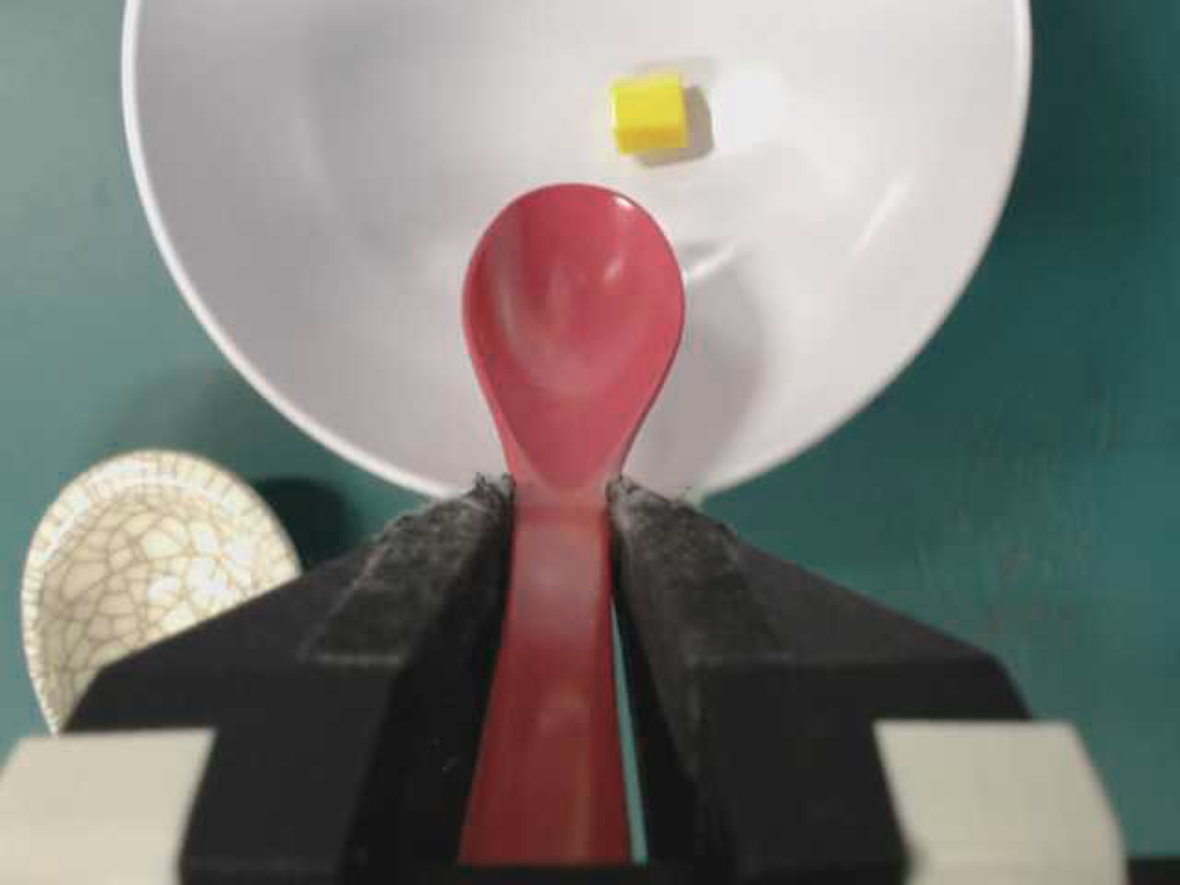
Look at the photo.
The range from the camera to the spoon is 19.8 cm.
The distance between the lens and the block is 23.7 cm.
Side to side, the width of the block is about 1.4 cm.
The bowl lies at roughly 22.8 cm from the camera.
